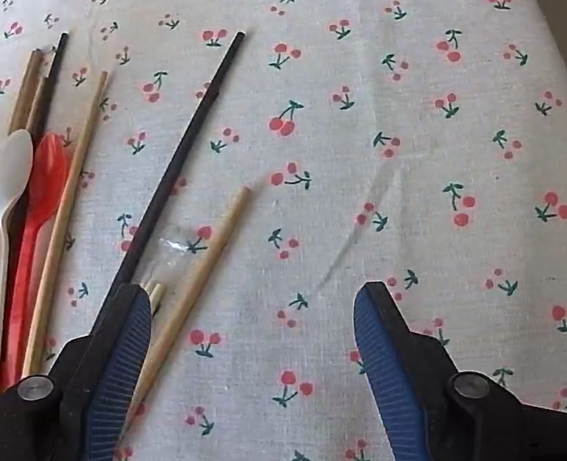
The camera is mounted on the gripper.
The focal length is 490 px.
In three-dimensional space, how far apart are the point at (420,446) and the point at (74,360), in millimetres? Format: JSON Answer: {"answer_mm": 66}
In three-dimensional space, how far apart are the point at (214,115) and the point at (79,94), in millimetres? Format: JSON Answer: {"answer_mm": 87}
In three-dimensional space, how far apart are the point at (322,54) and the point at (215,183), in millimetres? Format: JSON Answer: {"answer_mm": 80}
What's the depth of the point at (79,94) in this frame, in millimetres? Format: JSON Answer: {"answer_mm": 248}
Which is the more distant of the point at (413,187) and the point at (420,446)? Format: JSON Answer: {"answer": "point at (413,187)"}
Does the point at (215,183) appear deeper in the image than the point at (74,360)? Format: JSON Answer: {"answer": true}
